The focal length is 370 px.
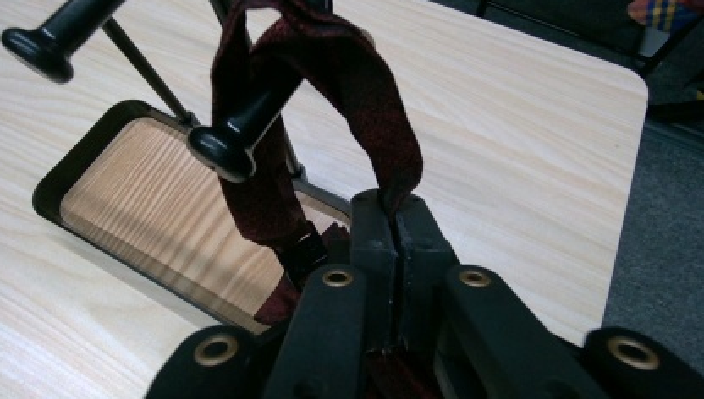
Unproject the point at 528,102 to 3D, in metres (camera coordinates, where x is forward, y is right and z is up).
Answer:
(0.303, 0.146, 0.081)

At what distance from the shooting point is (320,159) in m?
0.28

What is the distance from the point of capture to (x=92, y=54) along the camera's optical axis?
1.042 ft

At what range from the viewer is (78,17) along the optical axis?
8.0 cm

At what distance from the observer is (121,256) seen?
222mm

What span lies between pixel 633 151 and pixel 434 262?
296 mm

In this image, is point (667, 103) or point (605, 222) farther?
point (667, 103)

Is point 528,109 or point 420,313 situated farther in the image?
point 528,109

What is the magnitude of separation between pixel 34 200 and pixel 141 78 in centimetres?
13.0

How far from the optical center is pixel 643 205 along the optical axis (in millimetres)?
960

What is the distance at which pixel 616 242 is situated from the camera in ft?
0.84

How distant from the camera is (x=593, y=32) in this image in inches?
45.78

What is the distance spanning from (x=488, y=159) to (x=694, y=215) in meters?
1.03

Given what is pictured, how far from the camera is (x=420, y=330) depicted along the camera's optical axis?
0.265 ft

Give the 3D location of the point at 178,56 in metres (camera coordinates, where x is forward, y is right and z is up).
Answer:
(0.317, -0.151, 0.124)

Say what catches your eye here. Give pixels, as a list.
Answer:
- dark red strap (332, 71)

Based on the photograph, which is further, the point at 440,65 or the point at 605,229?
the point at 440,65

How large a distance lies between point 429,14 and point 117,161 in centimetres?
29.2
